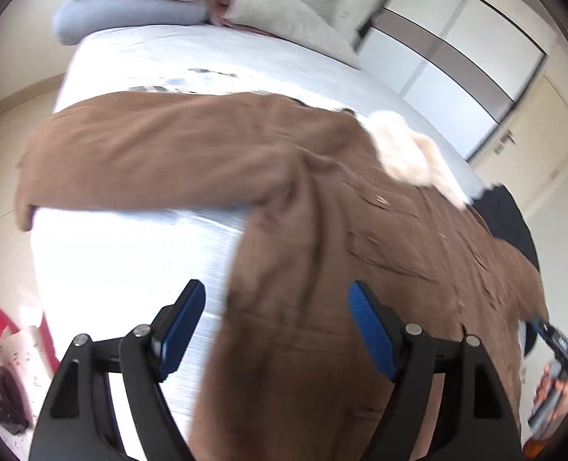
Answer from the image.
I need the actual distance from the spot at pixel column 312, row 230 to the spot at pixel column 124, row 278, not the on-screen one. (Unit: mm) Roughly is fine.
Answer:
~139 mm
I need the actual distance from the spot at pixel column 233, row 299 to the spot at pixel column 178, row 317, not the on-screen one. (Unit: mm) Roughly is fine.
Answer:
~61 mm
I need the actual distance from the spot at pixel column 429, row 140 to the spot at pixel column 340, row 250, not the on-screen one. (Unit: mm) Roughly is fine.
Answer:
~401 mm
In terms of distance to the camera, which is greater: the spot at pixel column 429, row 140 or the spot at pixel column 124, row 278?
Answer:
The spot at pixel column 429, row 140
Hey, which is nearer the camera, the spot at pixel column 444, row 129 or the spot at pixel column 340, row 250?
Answer:
The spot at pixel column 340, row 250
What's the distance from my viewpoint to the spot at pixel column 312, row 230 (mm)? Roughly is fine.
Answer:
~180 mm
